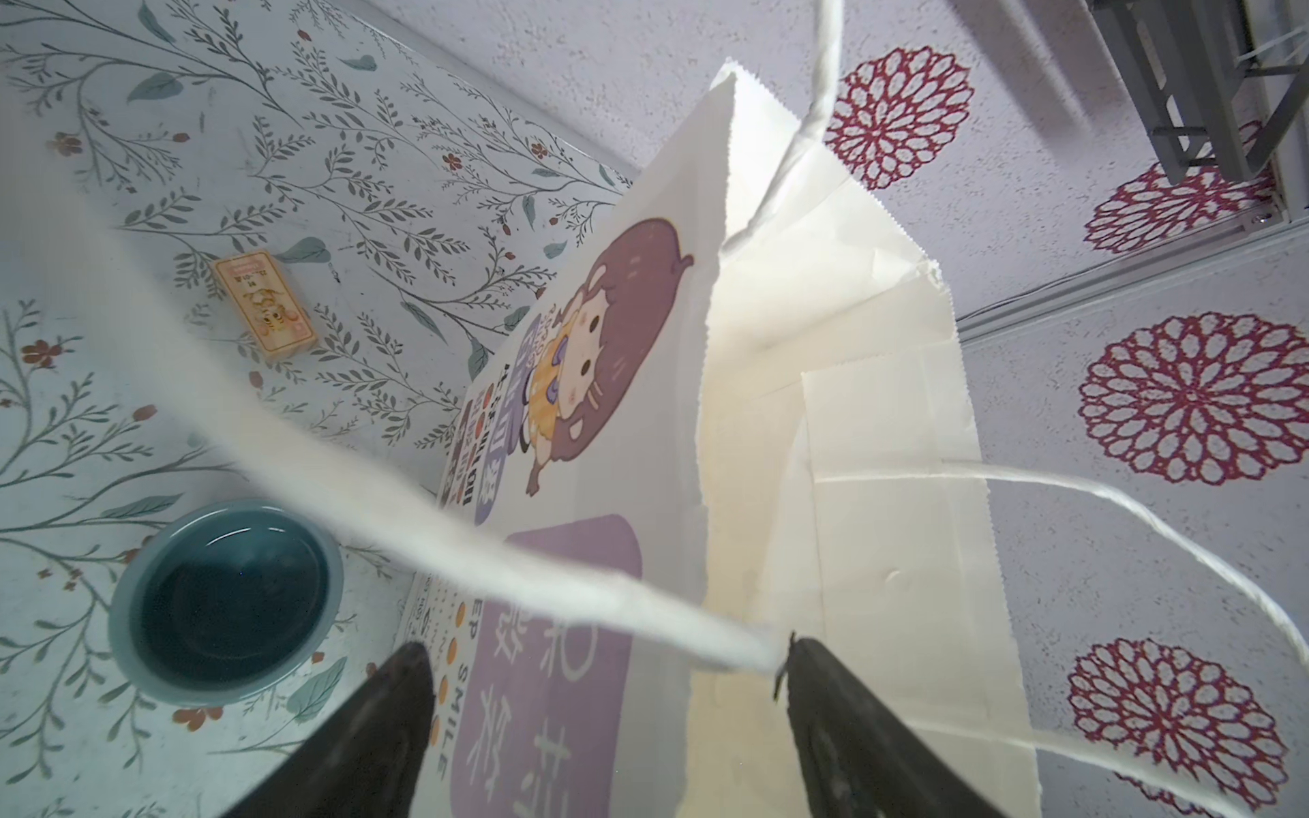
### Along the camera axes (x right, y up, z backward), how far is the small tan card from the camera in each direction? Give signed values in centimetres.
(-20.3, 5.0, -27.3)

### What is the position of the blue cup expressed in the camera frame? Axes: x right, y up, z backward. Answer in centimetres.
(-20.1, -9.6, -23.5)

